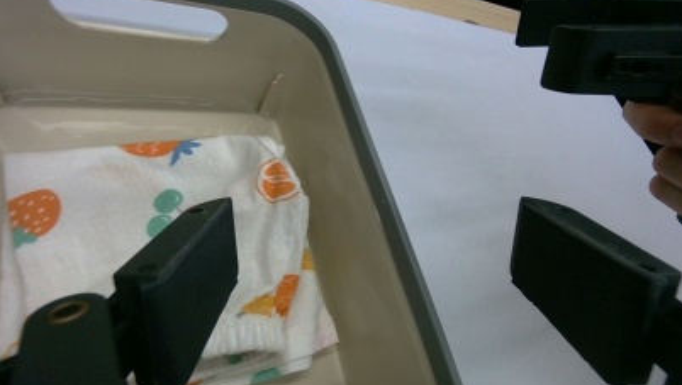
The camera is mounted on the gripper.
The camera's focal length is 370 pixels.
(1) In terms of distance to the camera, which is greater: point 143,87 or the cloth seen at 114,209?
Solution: Point 143,87
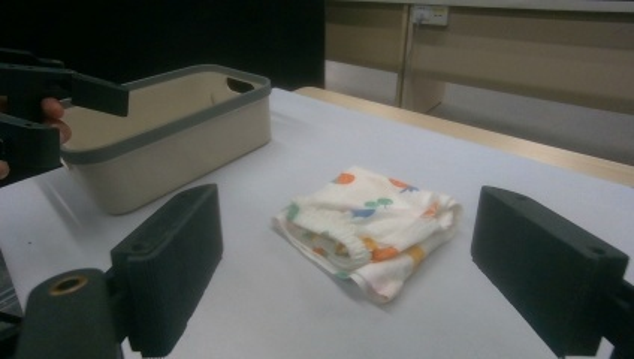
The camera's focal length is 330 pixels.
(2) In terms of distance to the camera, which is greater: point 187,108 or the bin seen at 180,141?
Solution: Point 187,108
